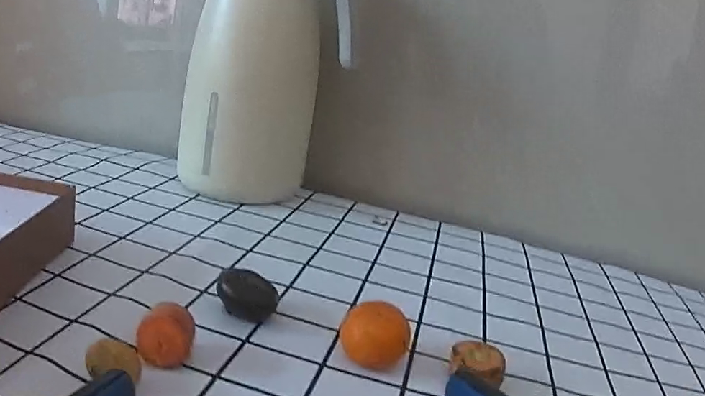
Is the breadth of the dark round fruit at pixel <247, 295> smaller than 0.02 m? no
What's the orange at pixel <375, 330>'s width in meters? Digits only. 0.040
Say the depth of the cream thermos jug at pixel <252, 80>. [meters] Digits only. 0.473
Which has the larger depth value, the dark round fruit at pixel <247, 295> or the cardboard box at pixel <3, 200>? cardboard box
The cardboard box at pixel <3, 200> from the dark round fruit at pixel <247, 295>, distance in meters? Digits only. 0.217
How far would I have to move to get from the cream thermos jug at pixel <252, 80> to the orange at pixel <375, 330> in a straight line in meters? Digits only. 0.284
